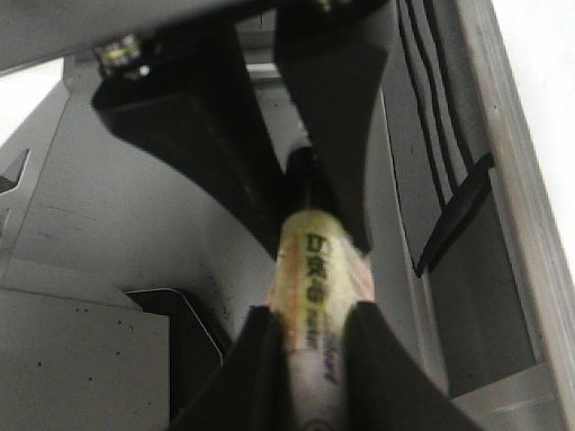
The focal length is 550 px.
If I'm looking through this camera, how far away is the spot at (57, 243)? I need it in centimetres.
118.9 cm.
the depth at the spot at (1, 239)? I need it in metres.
0.508 m.
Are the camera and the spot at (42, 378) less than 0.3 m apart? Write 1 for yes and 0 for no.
0
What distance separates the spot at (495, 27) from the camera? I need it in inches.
11.6 in.
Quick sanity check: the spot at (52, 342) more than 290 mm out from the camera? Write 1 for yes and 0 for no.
1
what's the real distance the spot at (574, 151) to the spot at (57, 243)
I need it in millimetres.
1126 mm.
